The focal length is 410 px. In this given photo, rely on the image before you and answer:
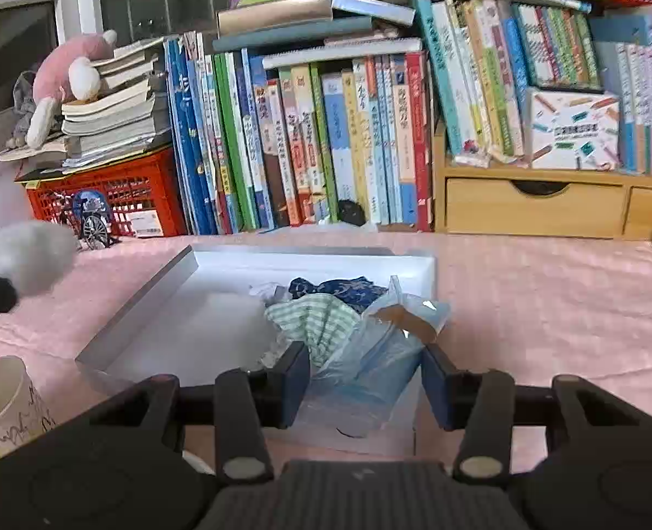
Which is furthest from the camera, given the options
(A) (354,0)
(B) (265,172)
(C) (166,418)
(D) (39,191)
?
(D) (39,191)

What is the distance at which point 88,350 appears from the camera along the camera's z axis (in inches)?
12.72

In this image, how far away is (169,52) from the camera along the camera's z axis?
463mm

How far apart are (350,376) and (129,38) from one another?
976mm

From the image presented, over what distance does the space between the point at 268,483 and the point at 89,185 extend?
0.673 meters

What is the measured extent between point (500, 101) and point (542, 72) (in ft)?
0.233

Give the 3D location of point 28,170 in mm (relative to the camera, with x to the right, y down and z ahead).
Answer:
(-572, -171, 605)

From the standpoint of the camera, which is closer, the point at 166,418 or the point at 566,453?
the point at 566,453

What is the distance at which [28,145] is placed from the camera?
55.1 cm

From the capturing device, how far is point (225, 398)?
8.2cm

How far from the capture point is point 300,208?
0.578 meters

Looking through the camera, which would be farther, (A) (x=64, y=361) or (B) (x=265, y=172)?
(B) (x=265, y=172)

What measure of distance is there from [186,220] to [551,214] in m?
0.510

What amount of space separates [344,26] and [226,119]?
201mm

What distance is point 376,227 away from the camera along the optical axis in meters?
0.557

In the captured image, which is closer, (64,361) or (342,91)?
(64,361)

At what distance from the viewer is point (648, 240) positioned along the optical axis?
16.10 inches

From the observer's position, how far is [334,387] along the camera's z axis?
0.413ft

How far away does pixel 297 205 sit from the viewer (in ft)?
1.884

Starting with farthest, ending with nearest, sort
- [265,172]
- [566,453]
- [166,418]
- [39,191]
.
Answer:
[39,191] → [265,172] → [166,418] → [566,453]

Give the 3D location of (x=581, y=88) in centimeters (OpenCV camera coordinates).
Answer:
(29.5, -20.7, 37.3)

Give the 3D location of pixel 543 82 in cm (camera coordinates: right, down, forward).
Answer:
(27.4, -23.5, 42.9)

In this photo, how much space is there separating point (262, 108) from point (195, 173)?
13.5 cm
